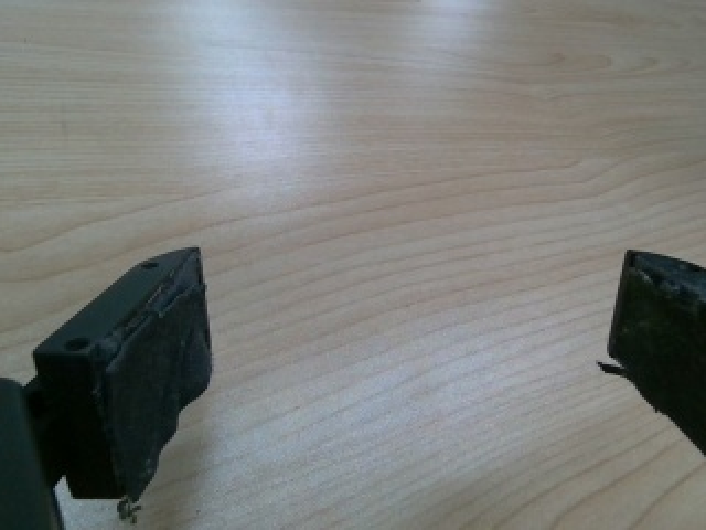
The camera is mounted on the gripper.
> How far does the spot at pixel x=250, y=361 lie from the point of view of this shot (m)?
0.119
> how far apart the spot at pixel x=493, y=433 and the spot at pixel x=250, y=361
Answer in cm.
6.5
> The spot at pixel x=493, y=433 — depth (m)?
0.122
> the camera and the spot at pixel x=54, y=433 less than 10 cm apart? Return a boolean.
True
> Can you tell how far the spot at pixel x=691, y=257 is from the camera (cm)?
19.3
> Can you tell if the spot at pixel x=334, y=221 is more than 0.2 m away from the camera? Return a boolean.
False
